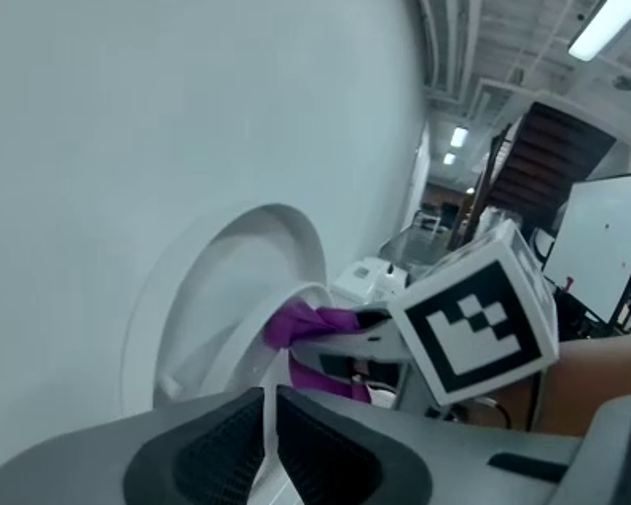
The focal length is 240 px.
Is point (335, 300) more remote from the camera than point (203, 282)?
Yes.

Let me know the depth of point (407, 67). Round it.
1.6 m.

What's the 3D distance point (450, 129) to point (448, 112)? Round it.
0.7 m.

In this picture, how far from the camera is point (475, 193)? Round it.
4.3 m.

